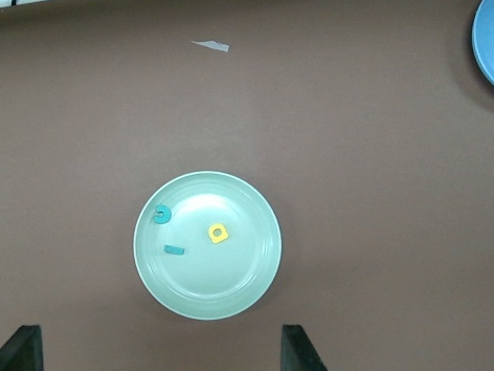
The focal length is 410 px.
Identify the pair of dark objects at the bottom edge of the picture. The gripper's fingers
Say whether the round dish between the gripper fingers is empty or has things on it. It has a few small pieces on it.
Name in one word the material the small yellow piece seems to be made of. Plastic
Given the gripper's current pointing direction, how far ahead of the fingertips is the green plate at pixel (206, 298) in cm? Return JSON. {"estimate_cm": 37.9}
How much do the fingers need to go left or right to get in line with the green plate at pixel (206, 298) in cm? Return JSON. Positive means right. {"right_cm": 3.4}
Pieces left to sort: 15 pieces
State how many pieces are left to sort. There are 15 pieces left to sort.
